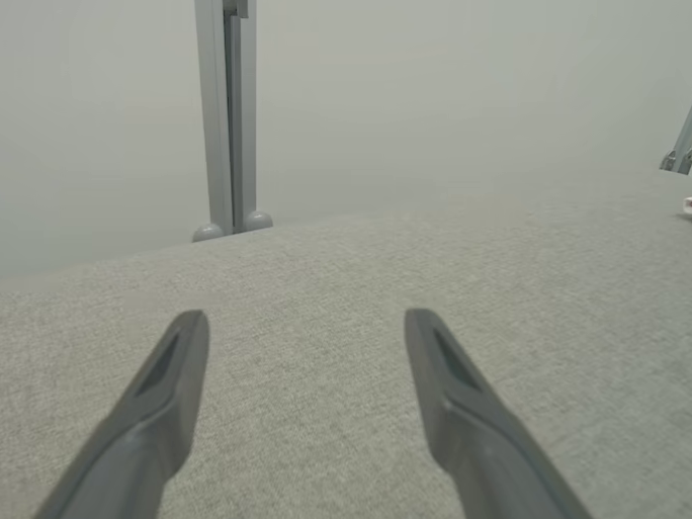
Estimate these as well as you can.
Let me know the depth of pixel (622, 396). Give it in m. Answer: About 0.197 metres.
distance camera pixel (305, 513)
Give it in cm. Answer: It's 14.1 centimetres away.
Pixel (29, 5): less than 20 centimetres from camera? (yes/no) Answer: no
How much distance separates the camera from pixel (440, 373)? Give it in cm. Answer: The depth is 8.7 centimetres.
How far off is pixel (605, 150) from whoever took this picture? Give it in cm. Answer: 100.7 centimetres.
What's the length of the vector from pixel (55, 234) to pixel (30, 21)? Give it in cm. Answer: I'd say 20.8 centimetres.
